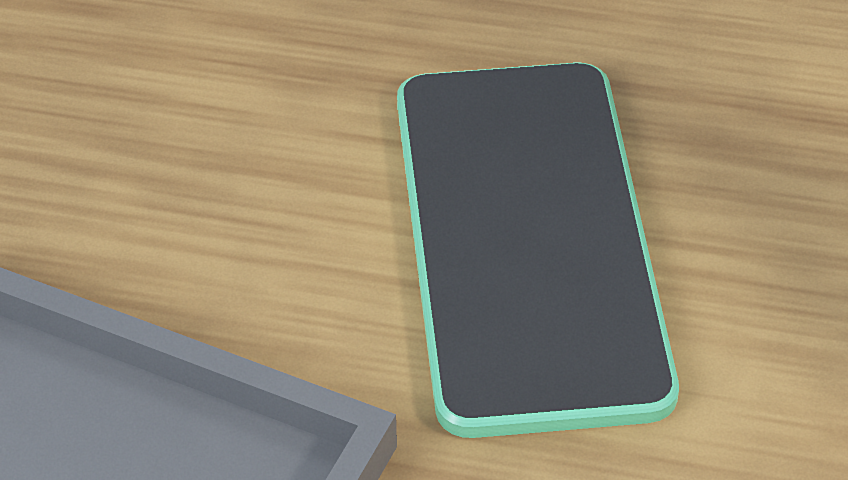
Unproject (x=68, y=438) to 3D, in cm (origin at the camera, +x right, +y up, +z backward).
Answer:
(-9.9, -5.5, -54.2)

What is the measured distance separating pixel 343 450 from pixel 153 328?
0.228ft

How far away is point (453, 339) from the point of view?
0.557 m

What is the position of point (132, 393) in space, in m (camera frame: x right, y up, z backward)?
(-0.082, -0.043, -0.552)

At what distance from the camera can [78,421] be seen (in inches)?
21.48

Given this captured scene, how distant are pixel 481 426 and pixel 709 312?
8.2 centimetres

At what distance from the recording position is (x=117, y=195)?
1.992ft

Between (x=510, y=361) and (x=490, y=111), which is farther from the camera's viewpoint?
(x=490, y=111)

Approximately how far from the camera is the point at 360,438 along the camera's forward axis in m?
0.526

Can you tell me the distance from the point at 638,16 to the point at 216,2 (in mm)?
144

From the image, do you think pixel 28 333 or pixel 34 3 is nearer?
pixel 28 333

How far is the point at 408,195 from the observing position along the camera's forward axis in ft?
1.980

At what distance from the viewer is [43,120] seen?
630mm

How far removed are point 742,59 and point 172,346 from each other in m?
0.220

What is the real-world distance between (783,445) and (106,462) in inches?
7.37

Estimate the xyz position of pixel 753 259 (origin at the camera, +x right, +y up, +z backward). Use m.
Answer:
(0.099, -0.006, -0.587)

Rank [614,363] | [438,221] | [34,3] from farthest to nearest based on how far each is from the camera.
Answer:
[34,3], [438,221], [614,363]

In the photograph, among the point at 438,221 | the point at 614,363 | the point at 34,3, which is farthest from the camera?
the point at 34,3

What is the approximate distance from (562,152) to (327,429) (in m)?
0.126

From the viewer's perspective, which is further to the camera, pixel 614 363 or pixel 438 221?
pixel 438 221

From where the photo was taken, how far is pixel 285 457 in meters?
0.537

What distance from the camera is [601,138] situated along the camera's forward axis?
0.610m

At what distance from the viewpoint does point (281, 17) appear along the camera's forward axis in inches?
26.05
